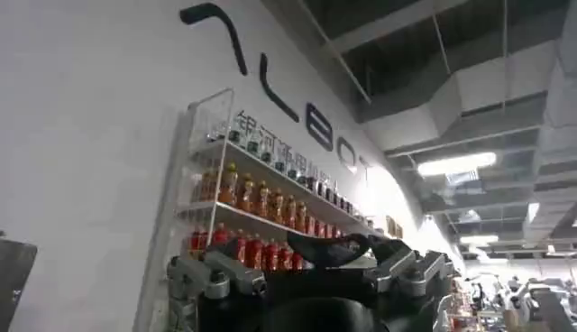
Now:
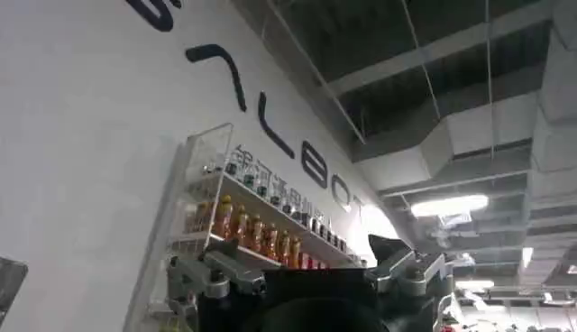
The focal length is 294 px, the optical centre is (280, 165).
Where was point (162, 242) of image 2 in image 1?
[170, 212]
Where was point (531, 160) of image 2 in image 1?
[544, 114]
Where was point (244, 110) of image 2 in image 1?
[245, 74]
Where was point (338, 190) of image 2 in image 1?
[344, 152]
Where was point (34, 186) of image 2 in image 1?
[38, 162]
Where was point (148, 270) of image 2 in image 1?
[159, 238]
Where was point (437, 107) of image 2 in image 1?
[447, 62]
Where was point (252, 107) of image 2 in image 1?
[254, 70]
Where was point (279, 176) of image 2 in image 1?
[283, 140]
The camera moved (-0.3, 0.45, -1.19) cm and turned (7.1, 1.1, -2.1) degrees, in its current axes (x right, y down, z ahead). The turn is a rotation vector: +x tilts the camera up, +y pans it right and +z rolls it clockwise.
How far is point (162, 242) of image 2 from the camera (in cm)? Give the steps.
In image 1: (170, 212)
Lens distortion: small
Without the rotation = (170, 212) rotated by (-7.1, -1.1, 2.1) degrees = (158, 246)
Parallax in x = 158 - 162 = -4 px, too small to triangulate
Estimated depth ≈ 65.4 cm
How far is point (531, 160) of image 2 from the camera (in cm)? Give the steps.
In image 1: (544, 114)
Lens distortion: small
Without the rotation = (544, 114) rotated by (-7.1, -1.1, 2.1) degrees = (532, 161)
Parallax in x = 532 - 531 = 1 px, too small to triangulate
Estimated depth ≈ 211.9 cm
